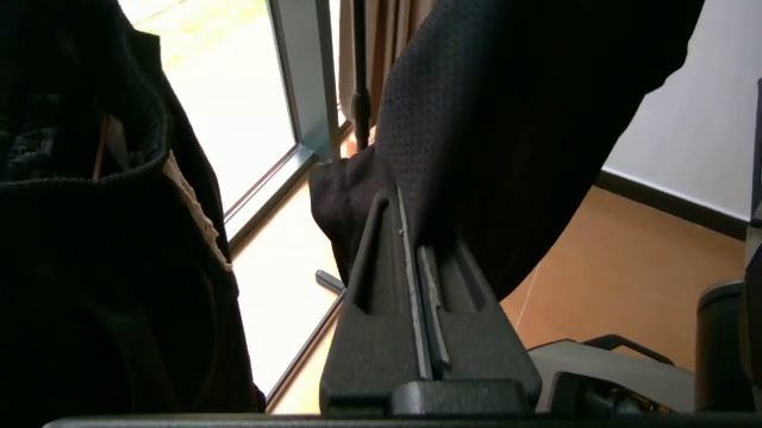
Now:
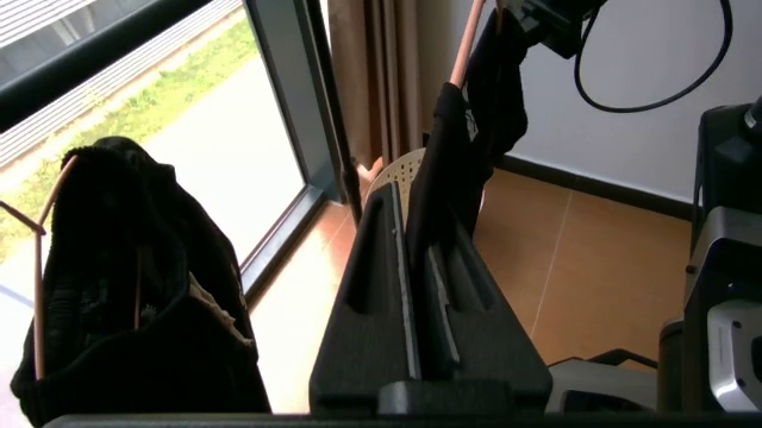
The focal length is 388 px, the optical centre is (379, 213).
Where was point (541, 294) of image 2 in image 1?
[533, 276]
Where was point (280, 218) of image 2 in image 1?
[266, 174]
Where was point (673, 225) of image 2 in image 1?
[668, 221]
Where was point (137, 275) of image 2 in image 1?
[99, 145]
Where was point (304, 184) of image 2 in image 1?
[294, 143]
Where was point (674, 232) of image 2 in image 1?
[669, 228]
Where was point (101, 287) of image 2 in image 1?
[45, 137]
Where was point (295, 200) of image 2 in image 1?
[284, 158]
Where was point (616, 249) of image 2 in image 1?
[611, 239]
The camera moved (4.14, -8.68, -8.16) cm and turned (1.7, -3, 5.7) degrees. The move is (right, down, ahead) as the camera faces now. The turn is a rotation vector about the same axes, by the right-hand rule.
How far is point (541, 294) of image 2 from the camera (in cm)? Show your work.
Match in image 1: (533, 276)
Lens distortion: small
With the camera's turn undone = (533, 276) rotated by (-1.7, 3, -5.7) degrees = (564, 272)
Shift in x = 564 - 541 = 23 px
Pixels from centre = 564 - 379 = 185 px
Depth = (focal length * move right - pixels from centre * move ahead) / shift = (388 * 4.14 - 185 * (-8.16)) / 23 = (1606.32 - (-1509.6)) / 23 = 3115.92 / 23 = 135.5 cm
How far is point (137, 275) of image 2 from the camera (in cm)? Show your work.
Match in image 1: (99, 145)
Lens distortion: small
With the camera's turn undone = (99, 145) rotated by (-1.7, 3, -5.7) degrees = (125, 185)
Shift in y = 185 - 275 = -90 px
Pixels from centre = 185 - 213 = -28 px
Depth = (focal length * move down - pixels from centre * move ahead) / shift = (388 * (-8.68) - (-28) * (-8.16)) / (-90) = (-3367.84 - 228.48) / (-90) = -3596.32 / (-90) = 40.0 cm
